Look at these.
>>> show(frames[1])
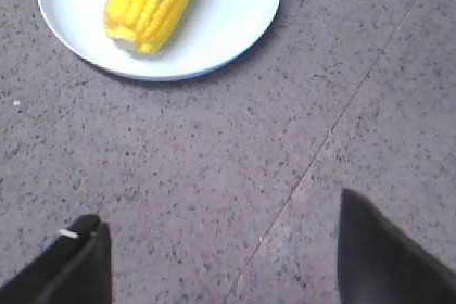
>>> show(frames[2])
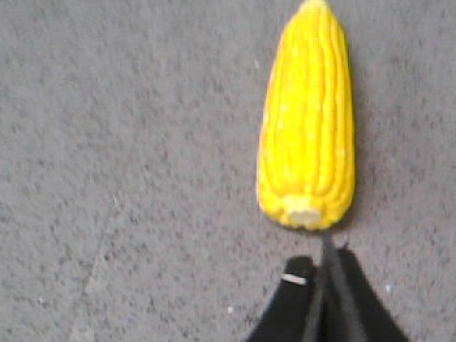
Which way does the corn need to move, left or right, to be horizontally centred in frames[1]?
Right.
